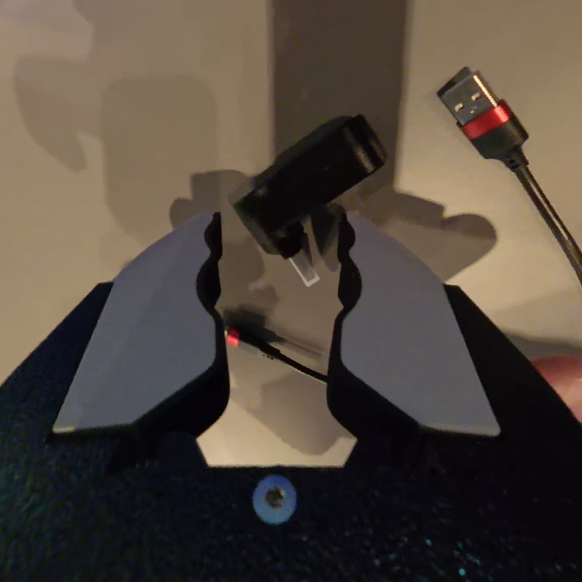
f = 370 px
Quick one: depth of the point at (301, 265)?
Approximately 15.6 centimeters.
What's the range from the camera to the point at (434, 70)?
I'd say 12.1 centimeters.
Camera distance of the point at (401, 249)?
Roughly 10.5 centimeters from the viewpoint.
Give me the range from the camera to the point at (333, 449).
Somewhere near 19.8 centimeters.
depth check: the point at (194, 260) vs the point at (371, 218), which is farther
The point at (371, 218) is further.
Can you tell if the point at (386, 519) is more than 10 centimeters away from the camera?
no
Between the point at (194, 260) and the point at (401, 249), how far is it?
Best guess: 5.8 centimeters.
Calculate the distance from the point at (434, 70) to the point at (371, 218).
Approximately 5.7 centimeters.
